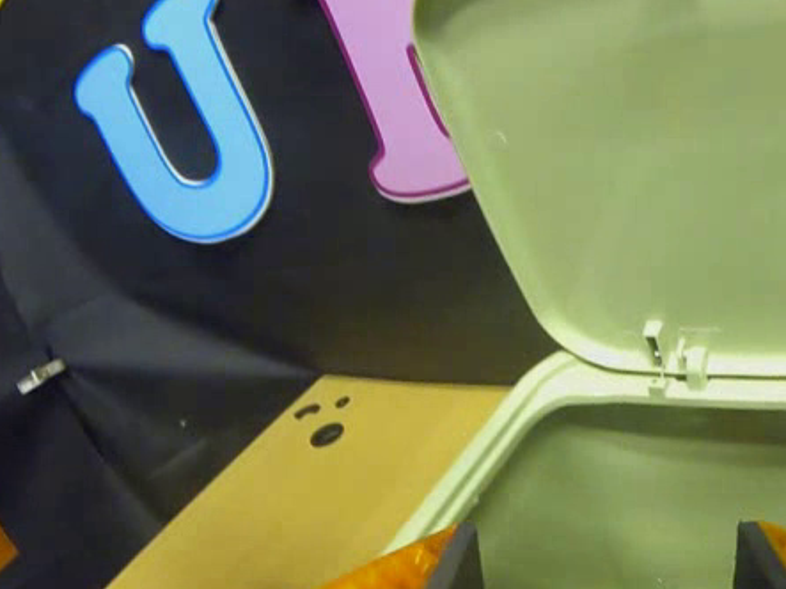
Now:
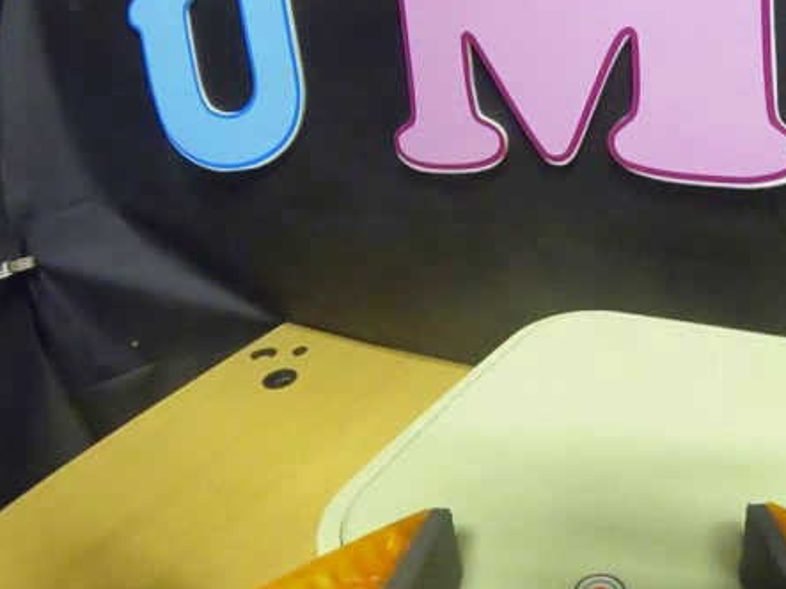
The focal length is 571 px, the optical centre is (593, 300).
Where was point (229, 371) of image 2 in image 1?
[278, 434]
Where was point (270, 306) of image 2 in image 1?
[304, 363]
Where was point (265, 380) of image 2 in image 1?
[313, 438]
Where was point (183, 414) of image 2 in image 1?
[241, 487]
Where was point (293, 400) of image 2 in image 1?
[345, 452]
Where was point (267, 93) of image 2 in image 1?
[231, 153]
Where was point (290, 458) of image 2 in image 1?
[354, 516]
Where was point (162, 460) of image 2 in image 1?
[229, 538]
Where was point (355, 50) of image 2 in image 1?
[305, 90]
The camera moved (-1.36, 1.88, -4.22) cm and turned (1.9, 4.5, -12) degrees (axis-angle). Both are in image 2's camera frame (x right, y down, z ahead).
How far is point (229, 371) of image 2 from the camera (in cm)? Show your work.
Same point in image 1: (278, 434)
Lens distortion: too large to triangulate
Depth ≈ 72.1 cm
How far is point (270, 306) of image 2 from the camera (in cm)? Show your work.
Same point in image 1: (304, 363)
Lens distortion: too large to triangulate
Depth ≈ 79.4 cm
